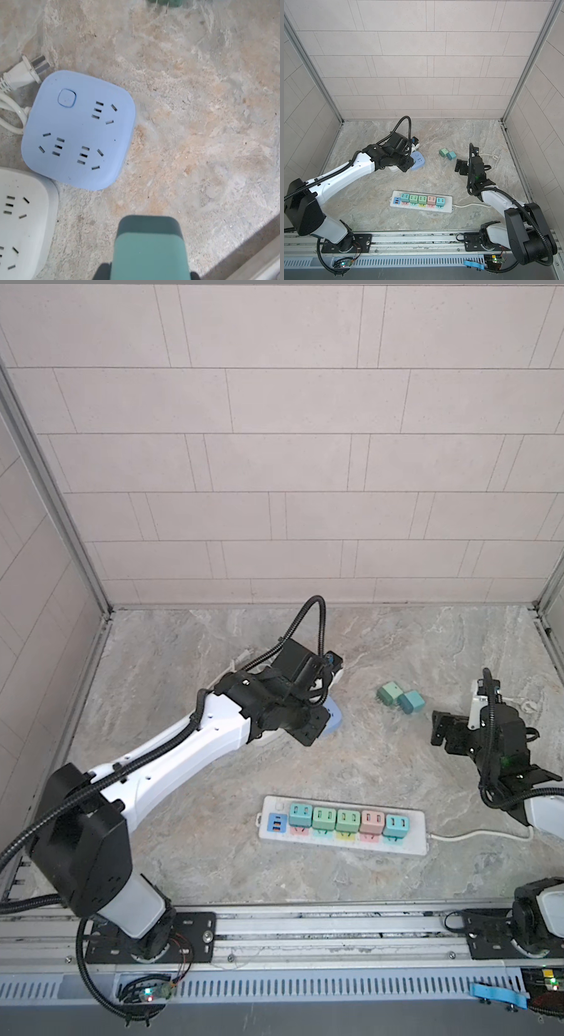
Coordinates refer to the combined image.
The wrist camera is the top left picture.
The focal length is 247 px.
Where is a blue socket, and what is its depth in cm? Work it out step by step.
Pixel: (79, 129)
Opposite edges: (30, 112), (128, 148)
Span in the image = √((128 − 30)² + (148 − 112)²) = 104 px
Actual span ≈ 9.9 cm
Depth = focal length × actual span / span in the image = 247 × 9.9 / 104 = 23.5 cm
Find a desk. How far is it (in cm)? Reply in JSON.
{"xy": [241, 72], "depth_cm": 27.2}
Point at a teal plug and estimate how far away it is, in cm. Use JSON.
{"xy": [149, 259], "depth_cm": 8.2}
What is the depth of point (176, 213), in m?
0.255
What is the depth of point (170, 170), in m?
0.260
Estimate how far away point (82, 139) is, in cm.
23.4
